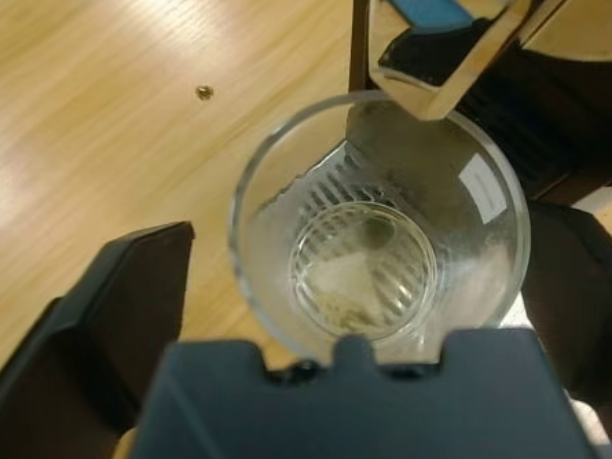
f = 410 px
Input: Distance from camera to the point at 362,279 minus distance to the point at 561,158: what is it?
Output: The depth of the point at 362,279 exceeds that of the point at 561,158 by 6.9 cm.
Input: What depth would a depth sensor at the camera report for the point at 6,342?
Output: The distance from the camera to the point at 6,342 is 20.0 cm.
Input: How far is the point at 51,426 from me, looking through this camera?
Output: In camera coordinates, the point at 51,426 has a depth of 7.0 cm.
